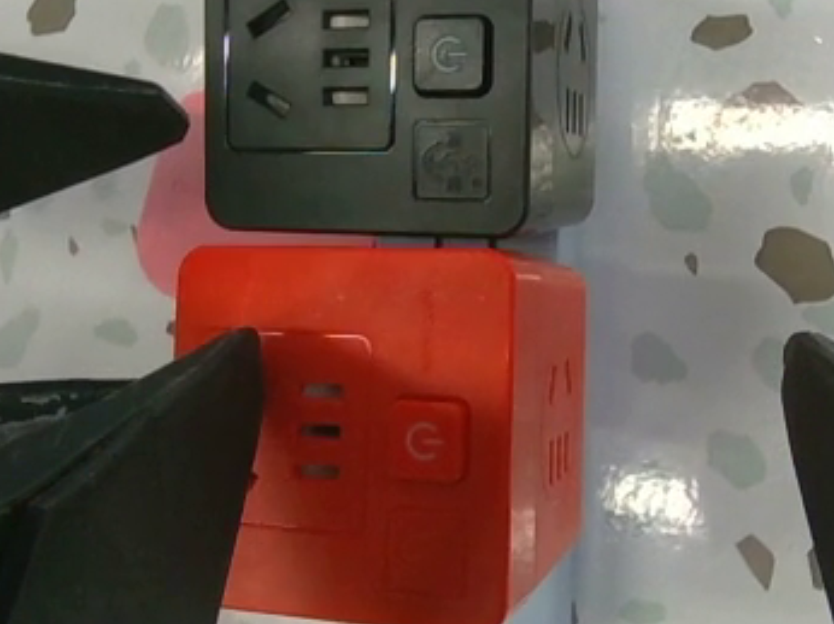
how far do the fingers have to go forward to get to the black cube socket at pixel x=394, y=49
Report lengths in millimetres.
The black cube socket at pixel x=394, y=49 is 42 millimetres ahead.
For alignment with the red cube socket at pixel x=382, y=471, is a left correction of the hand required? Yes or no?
yes
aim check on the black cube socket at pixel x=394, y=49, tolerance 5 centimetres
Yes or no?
yes
